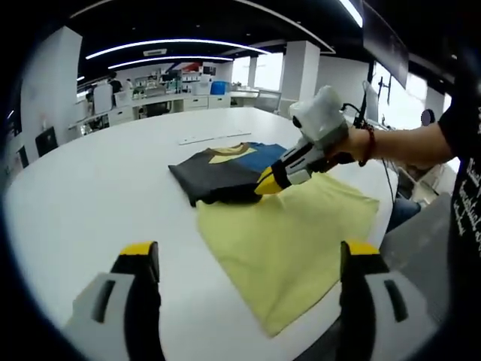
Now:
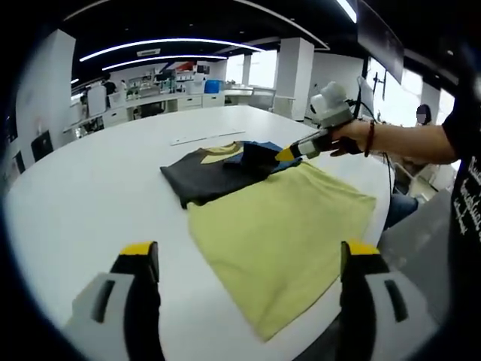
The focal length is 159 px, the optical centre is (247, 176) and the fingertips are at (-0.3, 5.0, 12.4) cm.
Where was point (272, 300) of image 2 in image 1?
[279, 296]
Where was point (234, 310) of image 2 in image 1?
[241, 306]
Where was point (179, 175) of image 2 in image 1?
[188, 174]
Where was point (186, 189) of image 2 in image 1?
[196, 187]
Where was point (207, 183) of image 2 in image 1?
[216, 183]
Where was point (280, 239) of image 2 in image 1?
[287, 238]
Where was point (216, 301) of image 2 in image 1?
[216, 301]
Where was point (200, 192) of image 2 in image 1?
[209, 191]
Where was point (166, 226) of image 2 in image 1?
[173, 224]
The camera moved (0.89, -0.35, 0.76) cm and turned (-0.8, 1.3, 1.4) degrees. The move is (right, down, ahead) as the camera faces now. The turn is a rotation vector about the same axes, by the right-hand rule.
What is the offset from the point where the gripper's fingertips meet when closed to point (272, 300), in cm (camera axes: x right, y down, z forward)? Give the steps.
In image 1: (279, 296)
Lens distortion: too large to triangulate
Depth ≈ 14.3 cm
Right of the camera ≈ 3.0 cm
Down from the camera ≈ 14.5 cm
From the fingertips = (right, down, depth) - fingertips = (3.0, 14.5, 14.3) - (-0.3, 5.0, 12.4) = (3.3, 9.5, 1.9) cm
Is that point where the fingertips would close? no
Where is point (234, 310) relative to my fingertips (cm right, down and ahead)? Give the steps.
In image 1: (241, 306)
Lens distortion: too large to triangulate
Depth ≈ 13.0 cm
Right of the camera ≈ -1.5 cm
Down from the camera ≈ 15.1 cm
From the fingertips = (right, down, depth) - fingertips = (-1.5, 15.1, 13.0) - (-0.3, 5.0, 12.4) = (-1.2, 10.1, 0.6) cm
Is that point where the fingertips would close? no
